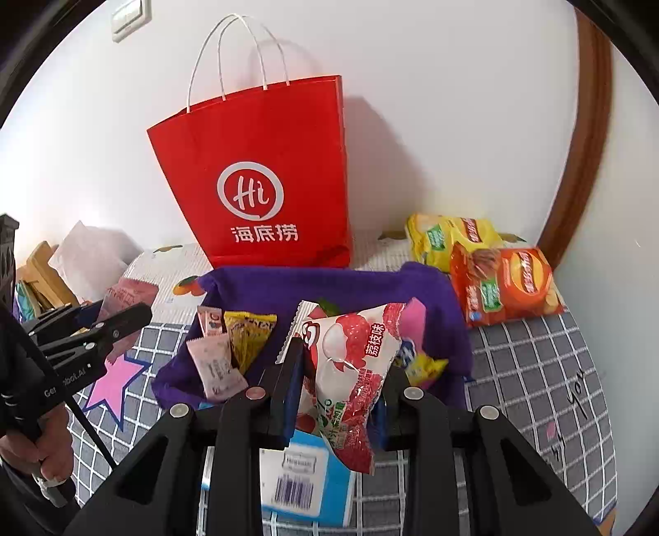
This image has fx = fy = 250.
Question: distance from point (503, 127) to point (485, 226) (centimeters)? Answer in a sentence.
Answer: The actual distance between point (503, 127) and point (485, 226) is close to 18.3 cm.

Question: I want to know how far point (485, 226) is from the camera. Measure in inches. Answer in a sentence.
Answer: From the viewpoint of this photo, point (485, 226) is 14.5 in away.

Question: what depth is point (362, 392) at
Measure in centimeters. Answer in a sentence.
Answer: Point (362, 392) is at a depth of 8.6 cm.

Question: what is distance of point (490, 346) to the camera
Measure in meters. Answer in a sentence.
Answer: From where the picture was taken, point (490, 346) is about 0.278 m away.

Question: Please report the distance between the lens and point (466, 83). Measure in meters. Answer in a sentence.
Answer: In this image, the depth of point (466, 83) is roughly 0.258 m.

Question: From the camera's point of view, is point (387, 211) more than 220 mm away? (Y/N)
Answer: Y

